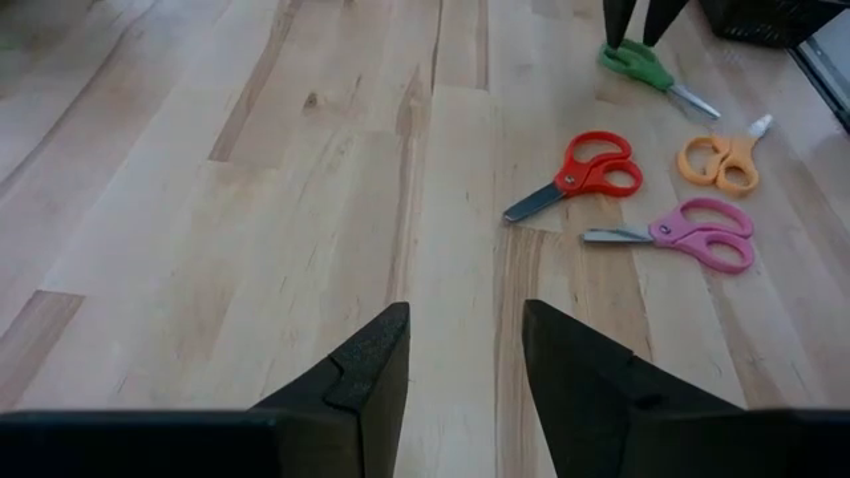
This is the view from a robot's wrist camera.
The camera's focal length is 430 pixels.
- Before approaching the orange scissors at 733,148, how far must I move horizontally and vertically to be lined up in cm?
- 21.9 cm right; 1.3 cm up.
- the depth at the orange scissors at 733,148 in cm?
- 32.0 cm.
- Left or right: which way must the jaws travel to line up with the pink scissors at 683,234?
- Right.
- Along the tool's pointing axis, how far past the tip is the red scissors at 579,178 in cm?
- 18.0 cm.
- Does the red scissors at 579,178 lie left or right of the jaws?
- Right.
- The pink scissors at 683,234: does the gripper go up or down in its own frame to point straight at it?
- Down.
